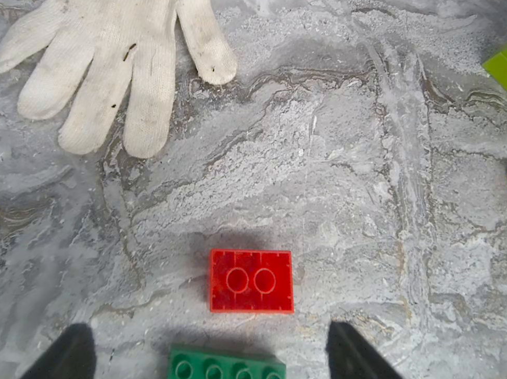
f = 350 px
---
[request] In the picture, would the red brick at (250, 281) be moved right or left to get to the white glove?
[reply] left
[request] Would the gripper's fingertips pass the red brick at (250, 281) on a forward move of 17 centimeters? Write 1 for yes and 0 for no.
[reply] 1
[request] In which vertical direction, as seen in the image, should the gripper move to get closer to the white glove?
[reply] up
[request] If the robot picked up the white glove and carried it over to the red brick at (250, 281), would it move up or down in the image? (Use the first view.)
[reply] down
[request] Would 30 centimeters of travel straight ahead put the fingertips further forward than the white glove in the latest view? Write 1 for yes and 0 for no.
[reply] 1
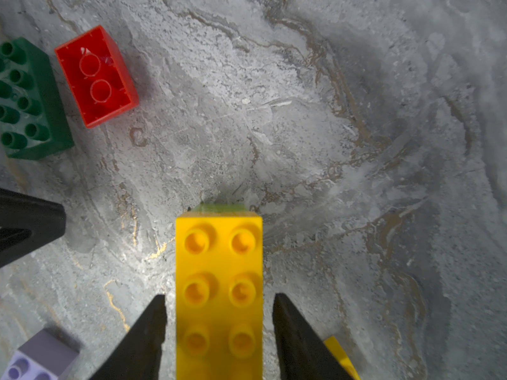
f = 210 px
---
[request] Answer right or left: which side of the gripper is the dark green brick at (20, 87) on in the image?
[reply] left
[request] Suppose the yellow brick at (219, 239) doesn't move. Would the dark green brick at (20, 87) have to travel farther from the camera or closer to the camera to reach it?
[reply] closer
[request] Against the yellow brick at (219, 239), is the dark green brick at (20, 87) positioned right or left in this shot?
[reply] left
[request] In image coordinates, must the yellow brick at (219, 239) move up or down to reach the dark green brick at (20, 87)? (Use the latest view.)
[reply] up
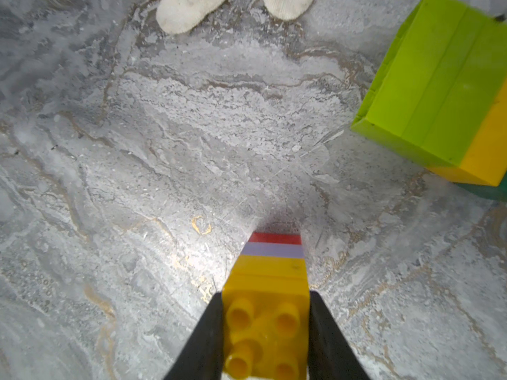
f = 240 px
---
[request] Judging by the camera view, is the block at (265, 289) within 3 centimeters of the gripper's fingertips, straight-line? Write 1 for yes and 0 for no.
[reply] 1
